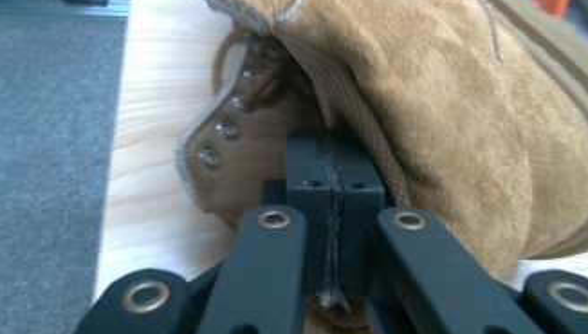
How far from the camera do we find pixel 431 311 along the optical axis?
5.6 cm

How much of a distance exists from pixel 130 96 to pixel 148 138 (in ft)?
0.097

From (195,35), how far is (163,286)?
20.9 centimetres

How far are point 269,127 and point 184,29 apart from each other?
0.156 m

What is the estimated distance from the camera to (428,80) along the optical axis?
0.091 metres

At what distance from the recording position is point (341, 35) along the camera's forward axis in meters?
0.087

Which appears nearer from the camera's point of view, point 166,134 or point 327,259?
point 327,259

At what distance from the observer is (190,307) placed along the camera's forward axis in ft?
0.204

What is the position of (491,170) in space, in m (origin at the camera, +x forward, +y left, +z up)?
(0.093, -0.047, -0.001)

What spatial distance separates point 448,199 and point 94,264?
802mm

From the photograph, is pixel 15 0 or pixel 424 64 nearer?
pixel 424 64

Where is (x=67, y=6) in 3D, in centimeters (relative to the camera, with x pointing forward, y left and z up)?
(112.1, 65.4, 46.4)

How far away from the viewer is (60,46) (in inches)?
40.84

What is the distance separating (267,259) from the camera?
0.066 m

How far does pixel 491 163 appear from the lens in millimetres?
93

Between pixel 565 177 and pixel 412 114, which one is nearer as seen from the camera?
pixel 412 114

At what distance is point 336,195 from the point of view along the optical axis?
0.280 feet

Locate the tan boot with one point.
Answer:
[415, 85]
